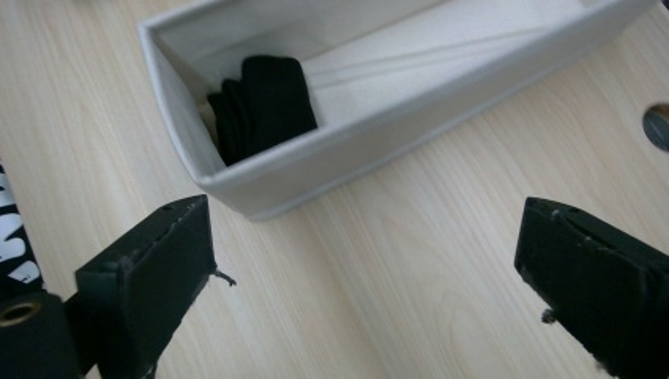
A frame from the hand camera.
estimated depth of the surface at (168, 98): 17.3 centimeters
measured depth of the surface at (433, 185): 27.8 centimeters
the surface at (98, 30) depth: 28.7 centimeters
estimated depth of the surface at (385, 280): 25.9 centimeters
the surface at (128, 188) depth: 26.1 centimeters
